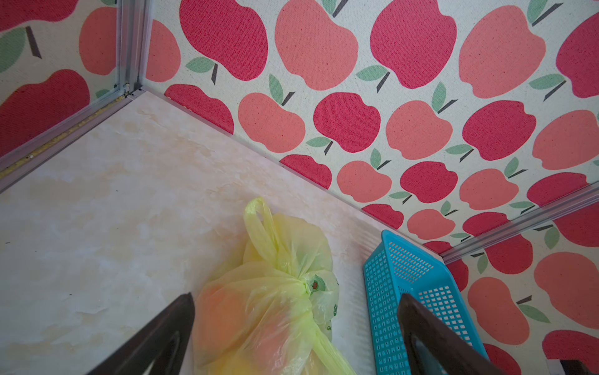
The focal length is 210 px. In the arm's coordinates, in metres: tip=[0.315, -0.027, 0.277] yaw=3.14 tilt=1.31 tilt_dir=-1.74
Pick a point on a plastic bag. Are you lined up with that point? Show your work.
Plastic bag: pixel (267, 309)
Going straight down, the gripper lands at: (178, 374)
Error right in the picture ~ 0.055 m
Error up in the picture ~ 0.044 m
Picture right, in the arm's axes = (cos(yaw), sin(yaw)) = (cos(3.14), sin(3.14)) = (-1.000, 0.002)
Picture up, in the arm's axes = (-sin(yaw), cos(yaw)) = (-0.002, -1.000)
Move = error right * picture right + error up * picture up = 0.055 * (-1.000, 0.002) + 0.044 * (-0.002, -1.000) = (-0.055, -0.044) m
New position = tip + move = (0.315, -0.027) + (-0.055, -0.044) = (0.260, -0.071) m
Distance to move = sqrt((-0.055)**2 + (-0.044)**2) = 0.070 m
Lined up (within 0.02 m)? 0.070 >= 0.02, so no
